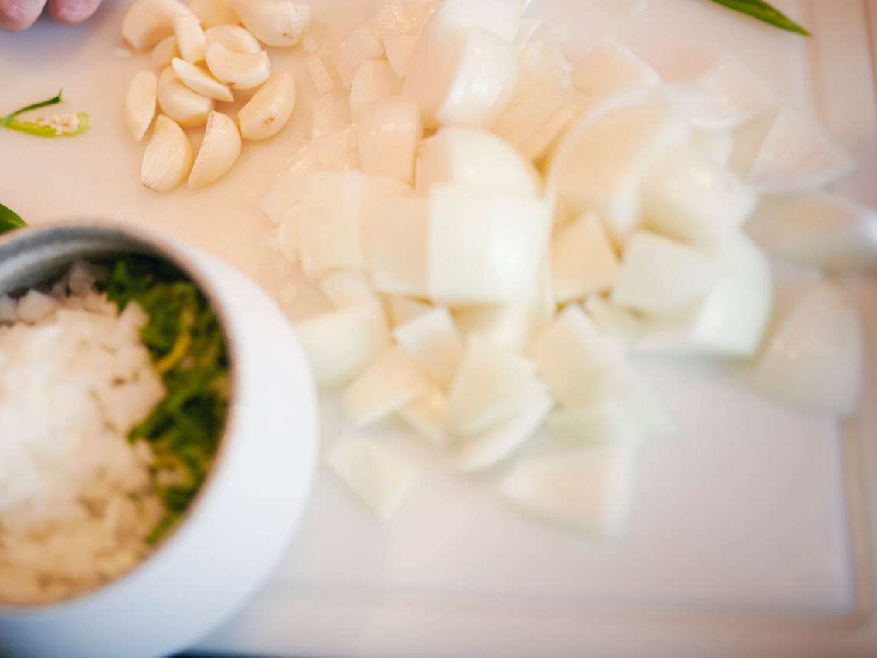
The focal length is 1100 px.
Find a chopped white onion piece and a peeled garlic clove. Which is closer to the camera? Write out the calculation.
Chopped white onion piece: pixel (825, 233), depth ~ 34.3 cm
Peeled garlic clove: pixel (274, 20), depth ~ 42.7 cm
Depths: 34.3 < 42.7
Answer: chopped white onion piece
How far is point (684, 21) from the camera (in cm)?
41.3
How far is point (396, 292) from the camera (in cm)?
36.0
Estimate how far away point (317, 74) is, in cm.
43.0
